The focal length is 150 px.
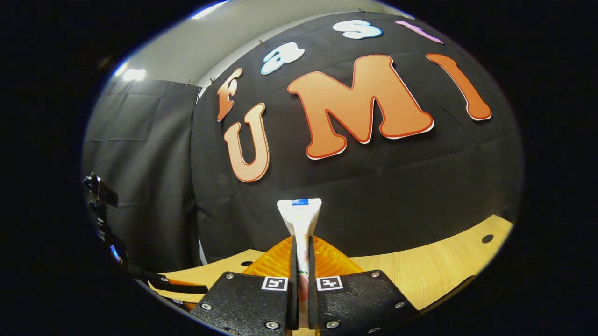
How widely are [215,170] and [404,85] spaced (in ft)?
2.70

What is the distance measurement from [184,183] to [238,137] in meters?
0.43

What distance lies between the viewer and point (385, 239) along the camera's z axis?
33.5cm

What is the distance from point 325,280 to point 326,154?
0.35 m

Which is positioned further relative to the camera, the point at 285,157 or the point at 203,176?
the point at 203,176

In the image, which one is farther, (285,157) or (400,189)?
(285,157)

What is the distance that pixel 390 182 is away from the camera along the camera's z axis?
31.8 cm

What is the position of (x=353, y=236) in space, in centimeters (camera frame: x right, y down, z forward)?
(15.3, 21.0, 37.9)

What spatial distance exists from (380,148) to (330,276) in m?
0.33

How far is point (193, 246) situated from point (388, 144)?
1040 mm

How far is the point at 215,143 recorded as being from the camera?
650 mm

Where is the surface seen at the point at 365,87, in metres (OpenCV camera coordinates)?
(0.166, -0.248, 0.300)

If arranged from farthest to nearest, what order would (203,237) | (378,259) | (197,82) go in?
1. (197,82)
2. (203,237)
3. (378,259)

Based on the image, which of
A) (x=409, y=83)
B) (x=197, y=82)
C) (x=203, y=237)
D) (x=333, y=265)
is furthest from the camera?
(x=197, y=82)

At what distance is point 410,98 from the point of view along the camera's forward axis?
24.7cm

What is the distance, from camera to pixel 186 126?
0.68 meters

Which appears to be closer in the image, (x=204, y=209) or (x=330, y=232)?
(x=330, y=232)

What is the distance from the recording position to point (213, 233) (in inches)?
25.12

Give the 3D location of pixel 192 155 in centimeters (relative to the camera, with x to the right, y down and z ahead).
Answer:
(-61.8, -10.9, 68.6)

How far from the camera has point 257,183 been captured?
20.87 inches

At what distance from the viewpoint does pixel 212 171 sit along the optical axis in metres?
0.65

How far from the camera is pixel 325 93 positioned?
357 mm

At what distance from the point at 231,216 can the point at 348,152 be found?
0.59 metres
